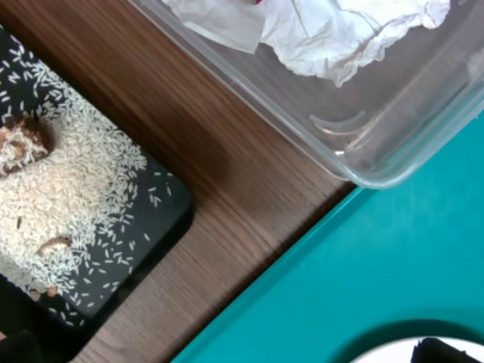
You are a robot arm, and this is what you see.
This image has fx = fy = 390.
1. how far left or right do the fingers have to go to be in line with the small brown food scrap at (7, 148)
Best guess: 6.4 inches left.
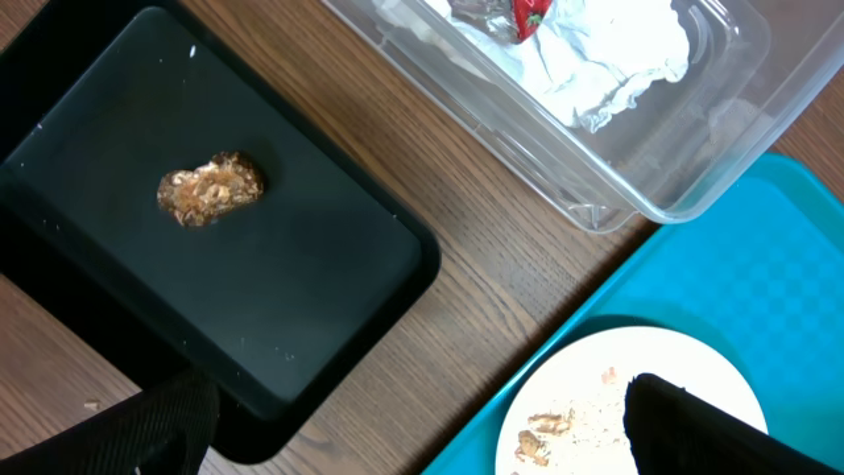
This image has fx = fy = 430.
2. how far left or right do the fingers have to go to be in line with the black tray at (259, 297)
Best guess: 4.4 inches left.
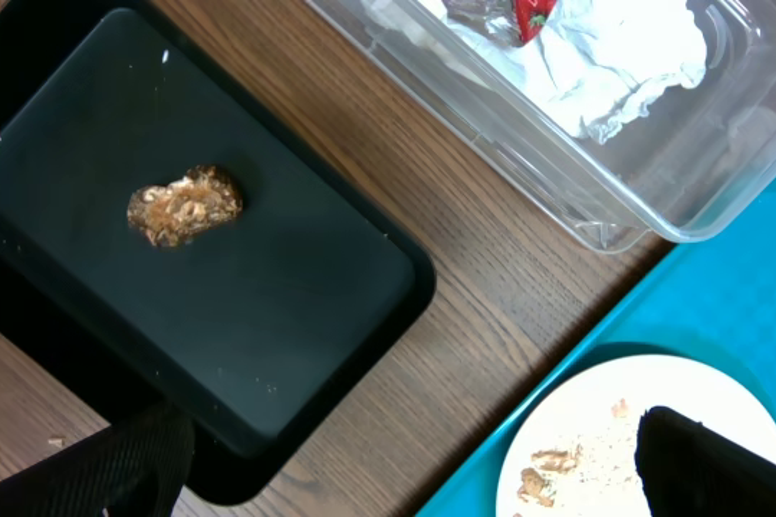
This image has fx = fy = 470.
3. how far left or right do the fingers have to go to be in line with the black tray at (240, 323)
Best guess: 4.4 inches left.
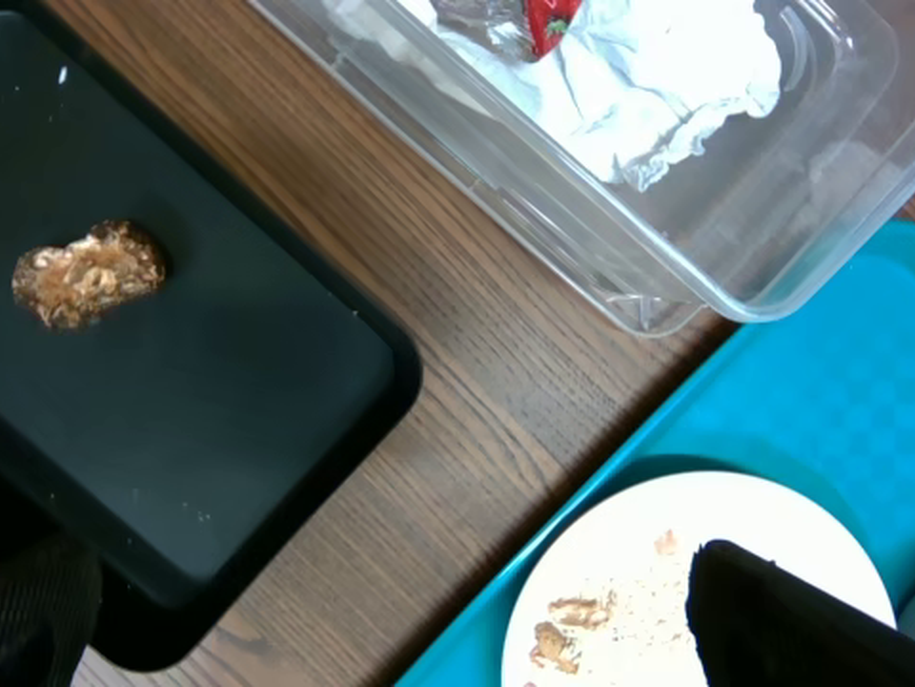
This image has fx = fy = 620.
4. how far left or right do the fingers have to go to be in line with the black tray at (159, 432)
Best guess: 4.5 inches left.
